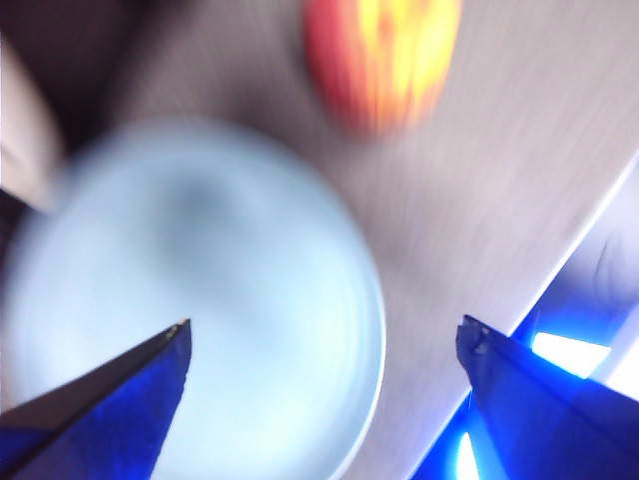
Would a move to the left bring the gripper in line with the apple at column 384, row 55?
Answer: No.
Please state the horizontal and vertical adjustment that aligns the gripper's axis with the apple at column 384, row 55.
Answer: 2.4 cm to the right; 7.7 cm up.
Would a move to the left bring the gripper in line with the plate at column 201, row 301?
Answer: Yes.
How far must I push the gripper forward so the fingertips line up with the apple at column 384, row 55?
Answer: Approx. 8.9 cm.
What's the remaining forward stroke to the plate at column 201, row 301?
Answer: Approx. 10.3 cm.
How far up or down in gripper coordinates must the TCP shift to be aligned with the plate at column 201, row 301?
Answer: 4.5 cm down.
